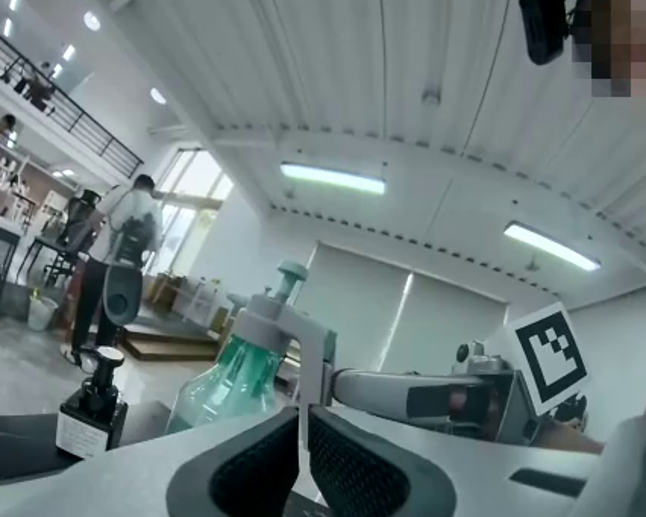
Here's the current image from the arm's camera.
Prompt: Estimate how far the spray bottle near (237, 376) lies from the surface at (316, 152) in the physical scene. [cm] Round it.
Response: 264 centimeters

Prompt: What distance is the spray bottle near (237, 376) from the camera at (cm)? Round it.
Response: 21 centimeters

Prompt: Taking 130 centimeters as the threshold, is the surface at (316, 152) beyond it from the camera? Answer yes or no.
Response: yes

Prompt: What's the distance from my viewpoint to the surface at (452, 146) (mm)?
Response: 1867 millimeters

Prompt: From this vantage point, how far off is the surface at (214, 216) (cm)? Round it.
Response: 478 centimeters

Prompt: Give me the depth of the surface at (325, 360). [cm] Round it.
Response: 19 centimeters

